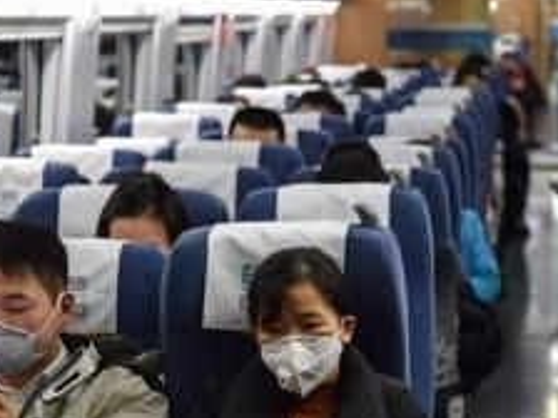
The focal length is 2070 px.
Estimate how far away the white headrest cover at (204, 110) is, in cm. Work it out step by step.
Edges: (176, 103), (228, 128)
Actual size ≈ 31.0 cm
Size in the image = √((228 - 176)² + (128 - 103)²) = 58 px
Distance from the camera = focal length · actual size / size in the image = 2070 · 31.0 / 58 = 1106.4 cm
